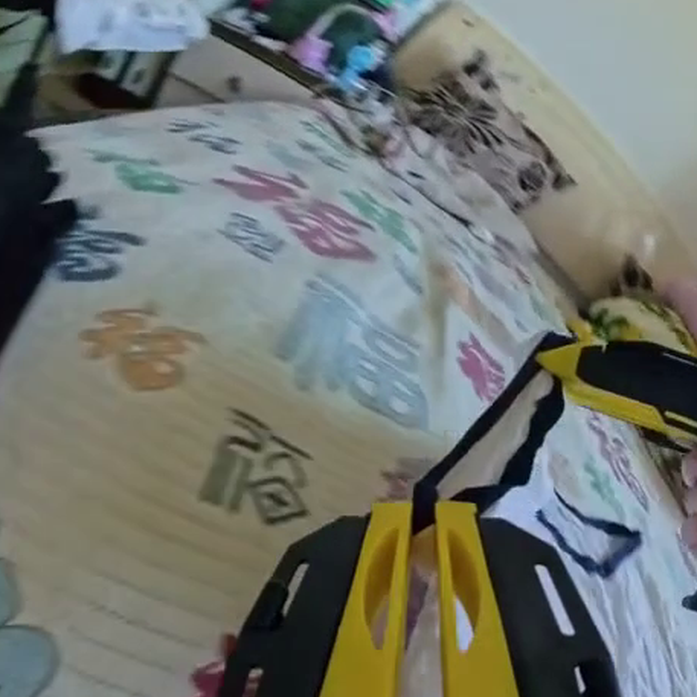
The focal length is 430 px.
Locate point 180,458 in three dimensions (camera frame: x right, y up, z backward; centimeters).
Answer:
(-9.3, -5.4, -22.3)

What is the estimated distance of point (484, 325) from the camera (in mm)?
709

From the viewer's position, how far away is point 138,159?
44.2cm

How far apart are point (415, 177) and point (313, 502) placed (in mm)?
1186

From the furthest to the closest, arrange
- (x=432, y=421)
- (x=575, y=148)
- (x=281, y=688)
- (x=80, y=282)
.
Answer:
(x=575, y=148)
(x=432, y=421)
(x=80, y=282)
(x=281, y=688)

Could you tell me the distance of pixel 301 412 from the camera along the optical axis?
0.988 feet

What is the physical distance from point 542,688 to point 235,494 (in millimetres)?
199

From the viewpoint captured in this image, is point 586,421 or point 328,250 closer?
point 328,250

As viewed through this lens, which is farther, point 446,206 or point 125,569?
point 446,206

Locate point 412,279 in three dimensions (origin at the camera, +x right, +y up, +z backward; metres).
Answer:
(0.091, 0.102, -0.637)

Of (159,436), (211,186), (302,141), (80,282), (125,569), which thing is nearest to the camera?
(125,569)

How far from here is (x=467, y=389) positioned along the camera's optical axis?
0.485m

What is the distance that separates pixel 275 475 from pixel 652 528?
2.464 ft

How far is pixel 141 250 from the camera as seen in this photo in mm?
333

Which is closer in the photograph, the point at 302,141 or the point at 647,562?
the point at 647,562

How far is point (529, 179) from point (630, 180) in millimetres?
611

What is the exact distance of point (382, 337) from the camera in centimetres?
45.3

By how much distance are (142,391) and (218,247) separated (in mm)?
193

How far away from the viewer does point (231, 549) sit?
0.650 feet

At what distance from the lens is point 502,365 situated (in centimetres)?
63.7

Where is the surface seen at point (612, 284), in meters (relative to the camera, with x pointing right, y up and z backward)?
(1.241, 0.389, -1.871)

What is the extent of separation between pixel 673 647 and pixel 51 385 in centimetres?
75.0

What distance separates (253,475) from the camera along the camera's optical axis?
0.240 meters
